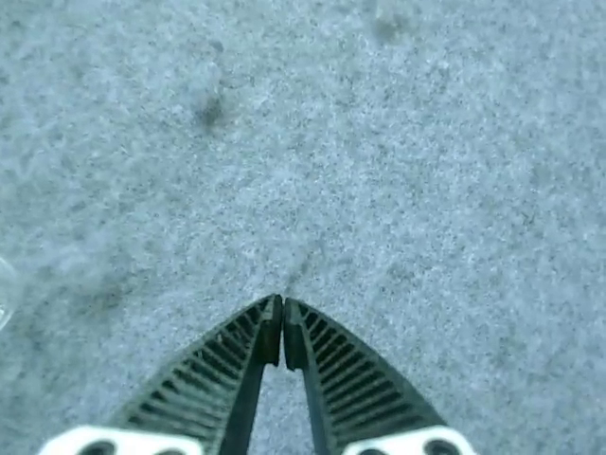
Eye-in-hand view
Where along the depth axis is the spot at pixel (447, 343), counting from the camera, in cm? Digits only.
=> 16
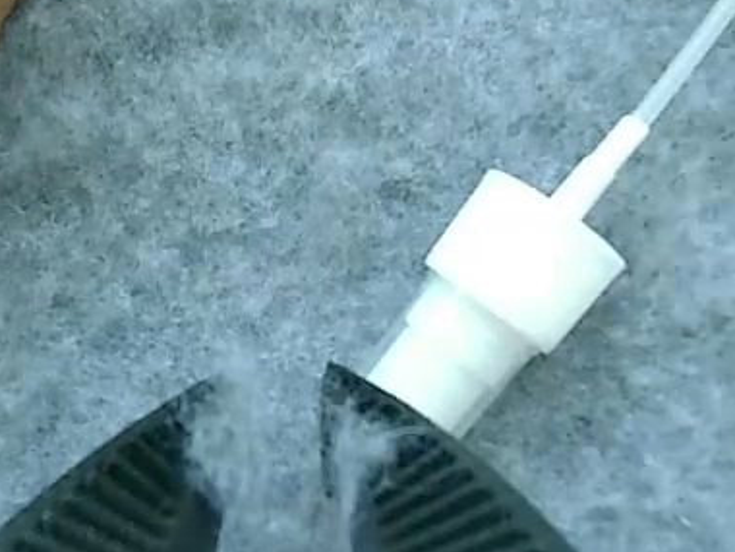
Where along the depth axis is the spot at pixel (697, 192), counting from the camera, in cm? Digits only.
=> 14
